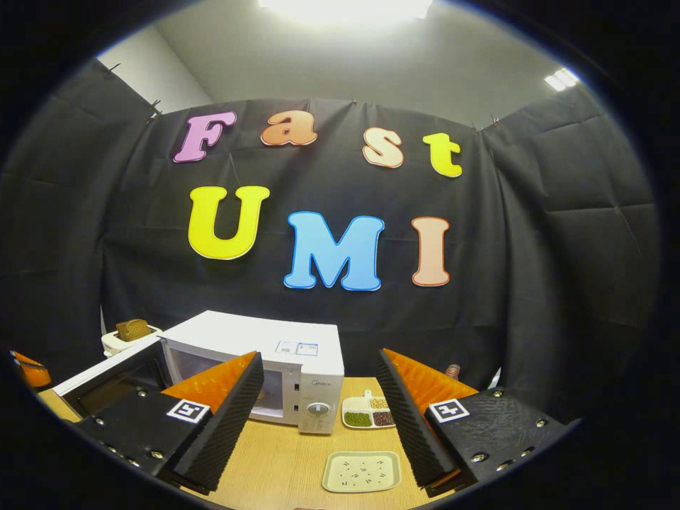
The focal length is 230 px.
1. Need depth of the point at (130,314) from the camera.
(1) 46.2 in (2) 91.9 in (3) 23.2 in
(3)
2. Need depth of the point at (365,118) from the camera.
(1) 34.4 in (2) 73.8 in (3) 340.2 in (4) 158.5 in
(1)
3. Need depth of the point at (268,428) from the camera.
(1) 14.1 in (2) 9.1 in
(1)
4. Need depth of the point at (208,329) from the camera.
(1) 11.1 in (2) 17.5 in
(2)
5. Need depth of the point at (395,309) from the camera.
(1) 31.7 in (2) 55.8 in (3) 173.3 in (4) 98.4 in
(1)
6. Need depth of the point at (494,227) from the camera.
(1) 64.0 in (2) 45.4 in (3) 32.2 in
(3)
